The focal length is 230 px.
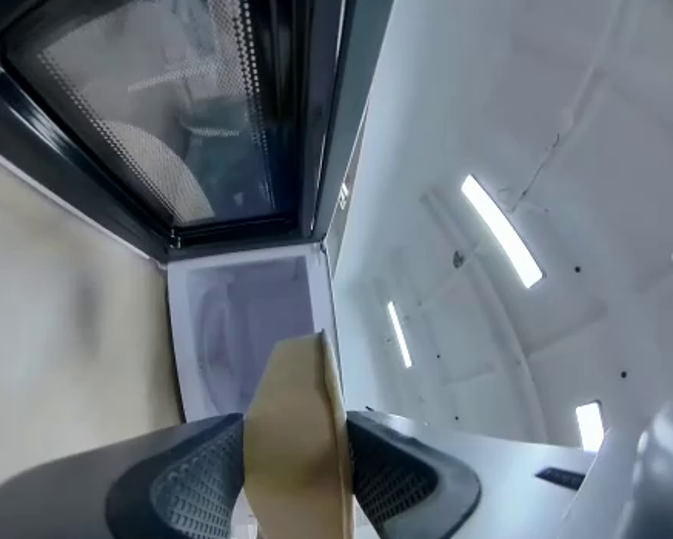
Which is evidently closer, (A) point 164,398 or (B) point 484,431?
(A) point 164,398

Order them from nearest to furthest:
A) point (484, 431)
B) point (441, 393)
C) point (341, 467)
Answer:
point (341, 467) < point (484, 431) < point (441, 393)

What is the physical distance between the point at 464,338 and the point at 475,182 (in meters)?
2.183

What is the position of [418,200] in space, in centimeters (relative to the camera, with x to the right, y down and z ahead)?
(134.6, -112.9, 382.2)

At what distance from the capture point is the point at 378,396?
4.304 m

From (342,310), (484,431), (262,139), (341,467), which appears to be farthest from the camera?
(342,310)

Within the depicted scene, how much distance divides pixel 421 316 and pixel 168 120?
455.4 cm

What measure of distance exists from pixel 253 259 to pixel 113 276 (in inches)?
6.96

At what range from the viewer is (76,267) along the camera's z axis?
12.5 centimetres

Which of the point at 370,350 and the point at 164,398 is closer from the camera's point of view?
the point at 164,398

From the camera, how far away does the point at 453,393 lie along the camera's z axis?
3332 millimetres

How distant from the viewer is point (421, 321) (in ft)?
13.935

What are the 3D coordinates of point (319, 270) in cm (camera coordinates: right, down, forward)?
(-2.3, 0.1, 32.4)

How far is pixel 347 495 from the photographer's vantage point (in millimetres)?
67

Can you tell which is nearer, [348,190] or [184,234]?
[184,234]

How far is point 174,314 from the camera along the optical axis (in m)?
0.270

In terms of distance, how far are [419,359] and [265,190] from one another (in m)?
4.737

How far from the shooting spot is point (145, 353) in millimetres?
211

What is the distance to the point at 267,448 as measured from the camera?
73 millimetres

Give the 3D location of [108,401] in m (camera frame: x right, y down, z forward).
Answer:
(-0.209, 0.120, 0.130)

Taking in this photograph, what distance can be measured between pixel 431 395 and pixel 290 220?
4627 millimetres

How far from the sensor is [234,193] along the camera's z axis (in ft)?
0.680

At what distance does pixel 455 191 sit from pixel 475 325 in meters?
1.889
